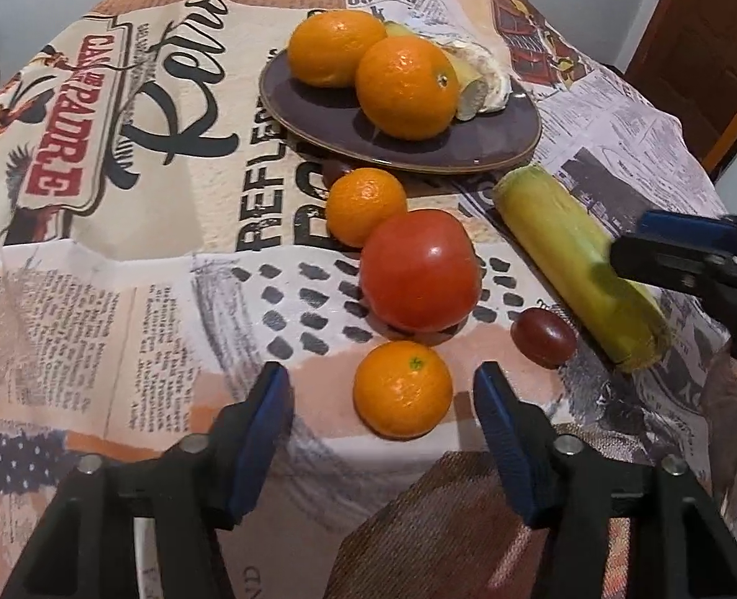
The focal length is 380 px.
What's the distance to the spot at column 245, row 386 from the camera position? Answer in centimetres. 13.7 centimetres.
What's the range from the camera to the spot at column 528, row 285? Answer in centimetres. 17.0 centimetres.
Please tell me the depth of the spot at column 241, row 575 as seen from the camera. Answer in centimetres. 9.4 centimetres.
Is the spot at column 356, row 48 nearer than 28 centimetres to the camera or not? Yep.
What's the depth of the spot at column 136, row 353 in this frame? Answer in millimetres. 138 millimetres.
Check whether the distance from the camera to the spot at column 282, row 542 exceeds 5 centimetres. Yep.
